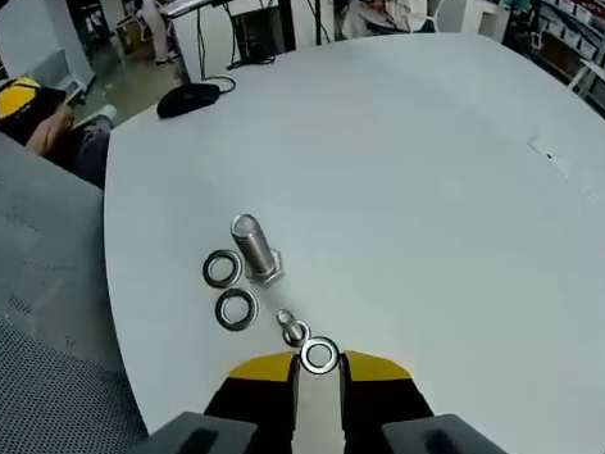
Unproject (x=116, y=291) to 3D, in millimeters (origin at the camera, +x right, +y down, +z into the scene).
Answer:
(-188, 63, 220)

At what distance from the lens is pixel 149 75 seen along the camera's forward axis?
8.818 feet

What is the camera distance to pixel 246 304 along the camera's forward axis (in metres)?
0.204

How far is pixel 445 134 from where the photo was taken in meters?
0.302

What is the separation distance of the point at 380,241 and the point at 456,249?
72 millimetres

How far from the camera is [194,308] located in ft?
0.676

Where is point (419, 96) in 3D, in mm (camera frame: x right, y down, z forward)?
(178, -202, 356)

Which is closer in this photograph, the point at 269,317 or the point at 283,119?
the point at 269,317

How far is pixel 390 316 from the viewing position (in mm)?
189

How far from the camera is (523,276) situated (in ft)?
0.621

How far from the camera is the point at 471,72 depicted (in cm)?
42.5

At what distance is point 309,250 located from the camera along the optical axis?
0.227 meters

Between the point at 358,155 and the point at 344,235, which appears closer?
the point at 344,235

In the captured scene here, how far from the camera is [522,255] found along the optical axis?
0.657 feet

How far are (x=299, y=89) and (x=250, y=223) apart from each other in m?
0.306

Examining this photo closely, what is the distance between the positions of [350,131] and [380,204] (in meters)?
0.116

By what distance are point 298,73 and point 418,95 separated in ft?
0.675

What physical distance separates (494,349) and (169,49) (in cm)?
411.5

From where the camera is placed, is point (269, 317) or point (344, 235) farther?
point (344, 235)

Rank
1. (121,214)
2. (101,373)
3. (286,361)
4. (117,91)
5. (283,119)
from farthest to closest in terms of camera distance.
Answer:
1. (117,91)
2. (283,119)
3. (121,214)
4. (101,373)
5. (286,361)

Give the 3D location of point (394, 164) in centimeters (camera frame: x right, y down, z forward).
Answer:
(9.8, -6.7, 27.4)

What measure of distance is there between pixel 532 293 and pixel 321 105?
0.342 meters

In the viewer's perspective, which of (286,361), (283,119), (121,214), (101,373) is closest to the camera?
(286,361)
